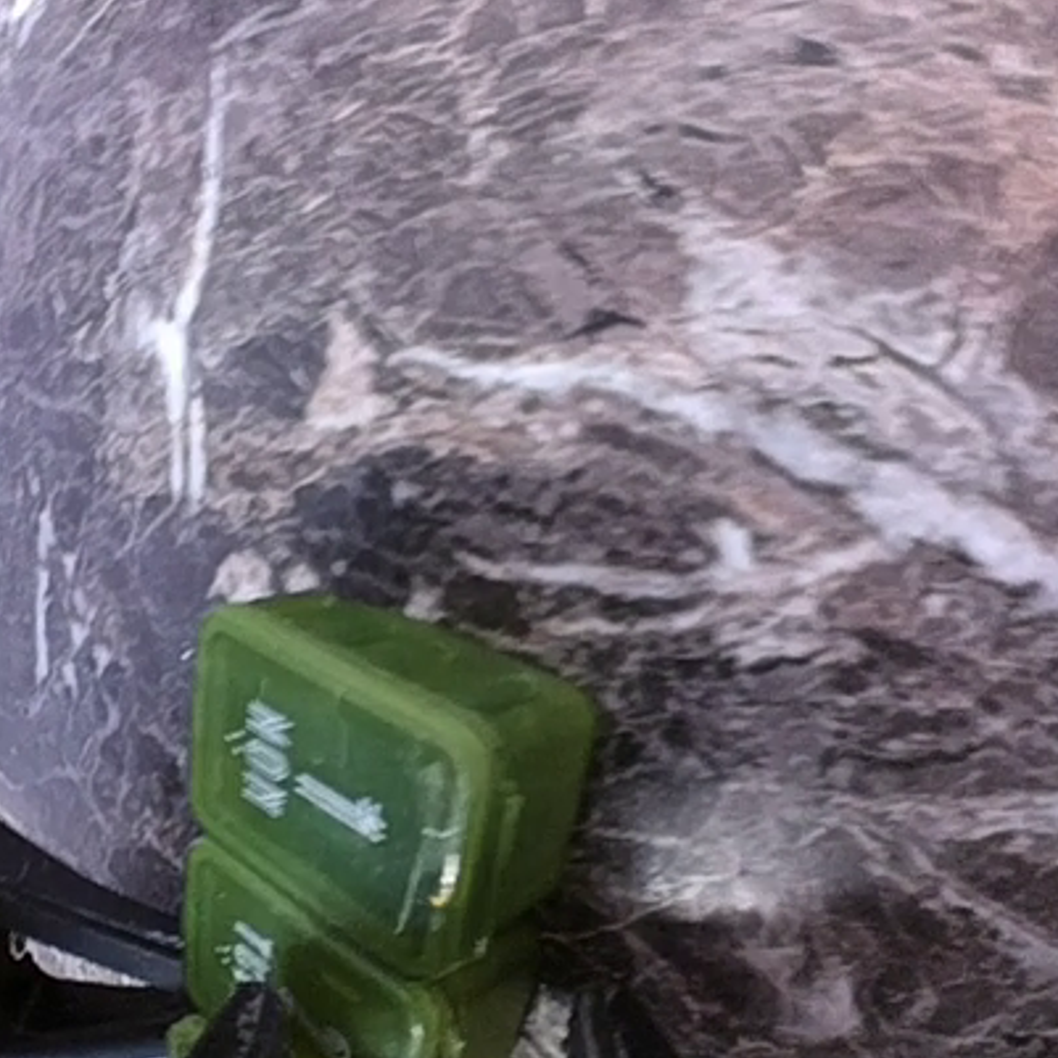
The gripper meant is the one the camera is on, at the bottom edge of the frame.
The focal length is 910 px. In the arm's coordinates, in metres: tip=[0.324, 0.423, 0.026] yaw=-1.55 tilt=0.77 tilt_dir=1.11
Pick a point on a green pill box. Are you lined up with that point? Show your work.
Green pill box: pixel (383, 761)
Where the gripper would land if lowered straight down: (435, 1025)
Offset right in the picture ≈ 0.003 m
Offset up in the picture ≈ 0.036 m
Picture right, in the arm's axes = (cos(yaw), sin(yaw)) = (cos(-1.55), sin(-1.55)) = (0.021, -1.000)
Picture up, in the arm's axes = (-sin(yaw), cos(yaw)) = (1.000, 0.021)
Move = offset right · picture right + offset up · picture up = 0.003 · (0.021, -1.000) + 0.036 · (1.000, 0.021) = (0.036, -0.002) m
Target = tip + move = (0.324, 0.423) + (0.036, -0.002) = (0.360, 0.421) m
Distance to move = √(0.036² + (-0.002)²) = 0.036 m
Lined up (within 0.02 m)? 0.036 ≥ 0.02, so no
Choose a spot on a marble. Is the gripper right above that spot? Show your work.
Marble: pixel (769, 328)
Where the gripper would land if lowered straight down: (435, 1025)
Offset right in the picture ≈ 0.029 m
Offset up in the picture ≈ 0.074 m
Picture right, in the arm's axes = (cos(yaw), sin(yaw)) = (cos(-1.55), sin(-1.55)) = (0.021, -1.000)
Picture up, in the arm's axes = (-sin(yaw), cos(yaw)) = (1.000, 0.021)
Move = offset right · picture right + offset up · picture up = 0.029 · (0.021, -1.000) + 0.074 · (1.000, 0.021) = (0.075, -0.027) m
Target = tip + move = (0.324, 0.423) + (0.075, -0.027) = (0.399, 0.396) m
Distance to move = √(0.075² + (-0.027)²) = 0.080 m
Lined up (within 0.02 m)? 0.080 ≥ 0.02, so no
